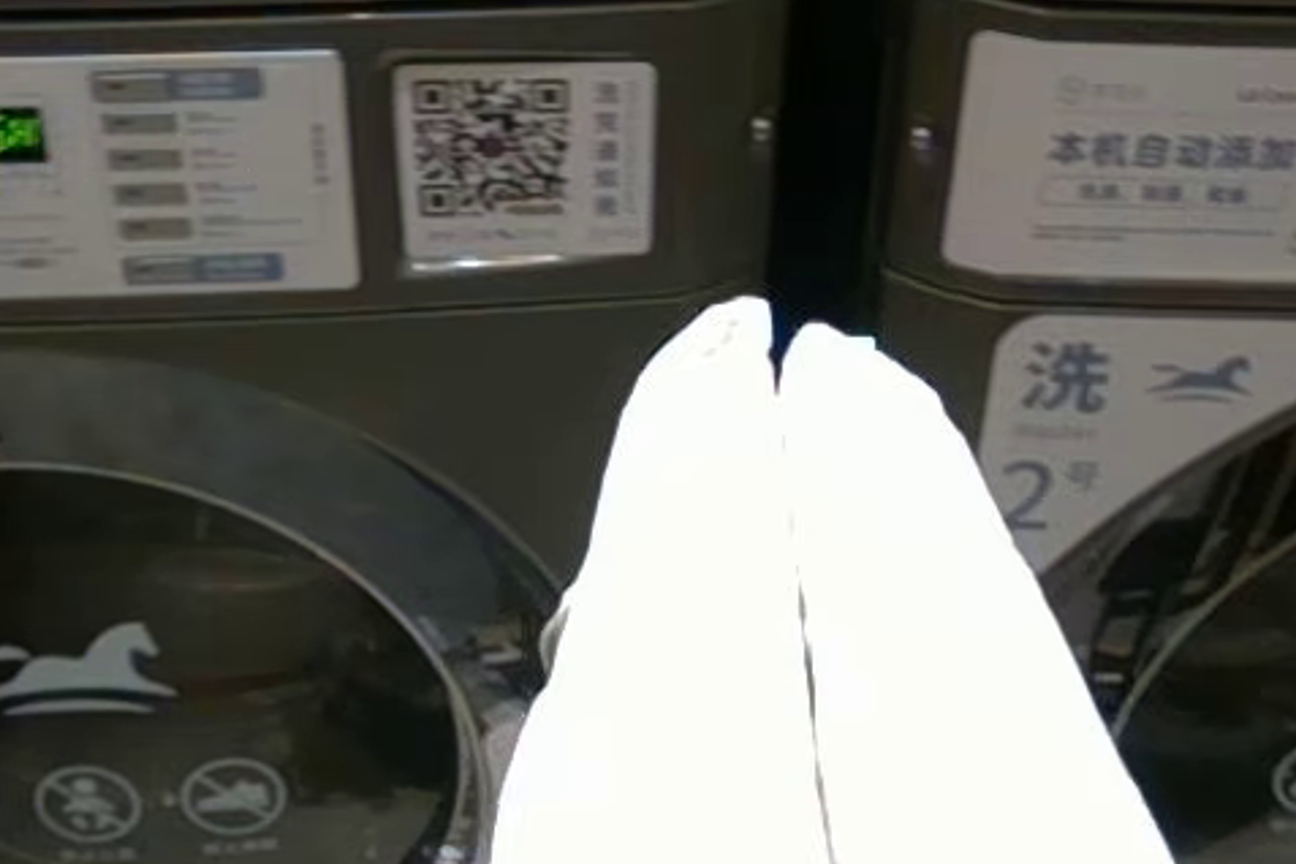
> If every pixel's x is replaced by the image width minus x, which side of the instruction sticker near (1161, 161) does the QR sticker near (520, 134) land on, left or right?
right
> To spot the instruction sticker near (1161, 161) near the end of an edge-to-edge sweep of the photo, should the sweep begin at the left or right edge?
left
